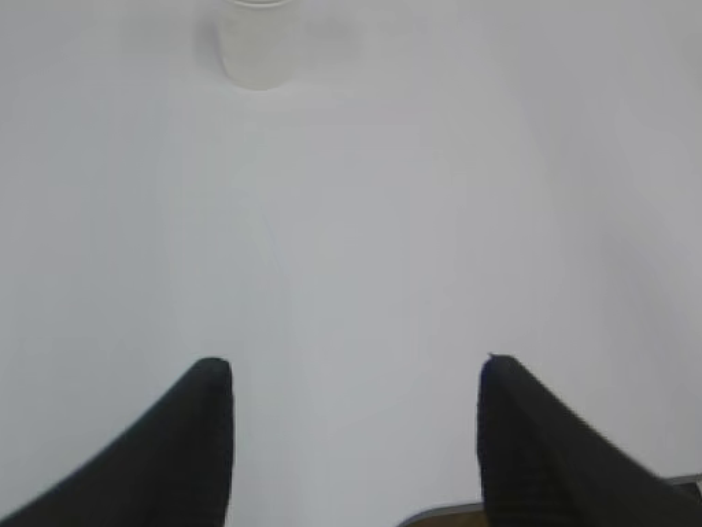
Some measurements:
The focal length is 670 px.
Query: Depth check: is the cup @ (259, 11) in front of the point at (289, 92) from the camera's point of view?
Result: yes
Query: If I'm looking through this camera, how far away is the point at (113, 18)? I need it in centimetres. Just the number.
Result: 52.9
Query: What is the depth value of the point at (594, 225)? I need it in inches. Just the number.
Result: 18.2
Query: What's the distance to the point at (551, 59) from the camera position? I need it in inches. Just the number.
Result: 22.1
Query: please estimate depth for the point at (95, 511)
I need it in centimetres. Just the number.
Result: 7.5
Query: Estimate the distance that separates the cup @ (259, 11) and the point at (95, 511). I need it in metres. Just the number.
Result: 0.412
